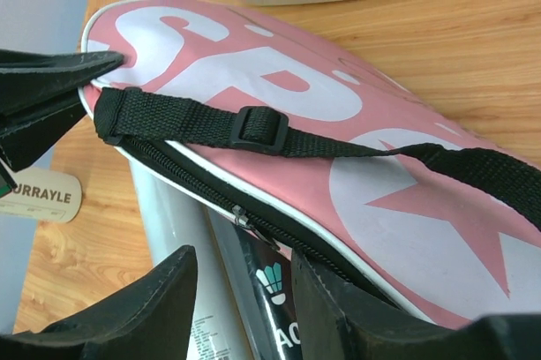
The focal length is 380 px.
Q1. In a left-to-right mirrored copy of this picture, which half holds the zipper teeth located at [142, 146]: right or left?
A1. Right.

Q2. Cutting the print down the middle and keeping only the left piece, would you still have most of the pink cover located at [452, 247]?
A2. No.

